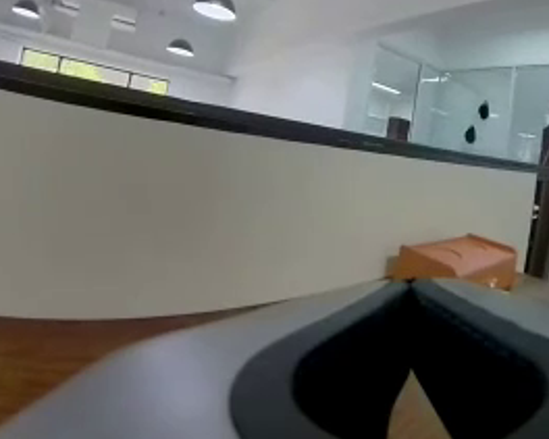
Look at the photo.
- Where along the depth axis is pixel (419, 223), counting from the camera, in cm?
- It's about 63.8 centimetres away.
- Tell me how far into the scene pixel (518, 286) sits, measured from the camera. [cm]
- 55.3 centimetres from the camera.
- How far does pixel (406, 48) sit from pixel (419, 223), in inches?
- Estimated: 145.4 inches.
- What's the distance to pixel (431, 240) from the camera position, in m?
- Approximately 0.668 metres.
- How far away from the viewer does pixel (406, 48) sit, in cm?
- Close to 334.0 centimetres.
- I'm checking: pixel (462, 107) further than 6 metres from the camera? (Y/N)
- N
